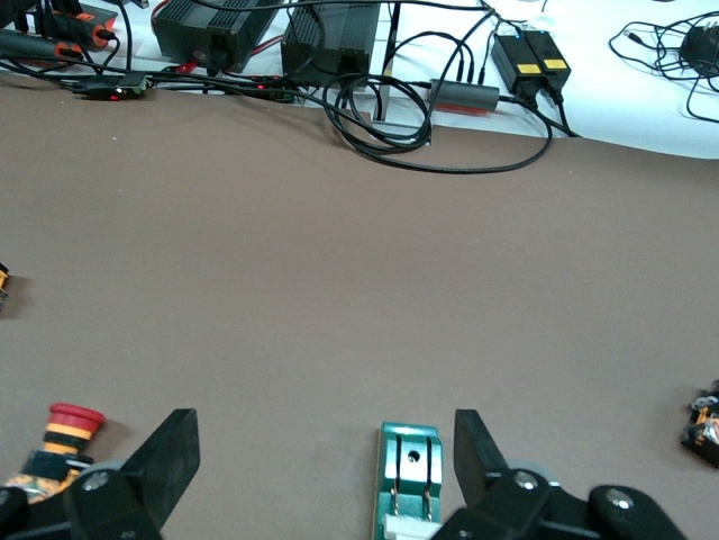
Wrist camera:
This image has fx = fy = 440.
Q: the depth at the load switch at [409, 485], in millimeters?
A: It's 294 millimeters away.
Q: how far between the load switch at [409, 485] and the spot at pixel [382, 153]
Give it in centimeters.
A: ~37.7 centimeters
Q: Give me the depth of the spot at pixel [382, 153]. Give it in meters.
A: 0.534 meters.
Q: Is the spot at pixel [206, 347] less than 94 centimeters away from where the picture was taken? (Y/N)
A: Y
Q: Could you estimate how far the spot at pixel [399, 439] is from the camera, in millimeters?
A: Approximately 310 millimeters.
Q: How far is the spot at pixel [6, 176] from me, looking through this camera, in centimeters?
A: 48.1 centimeters or so.
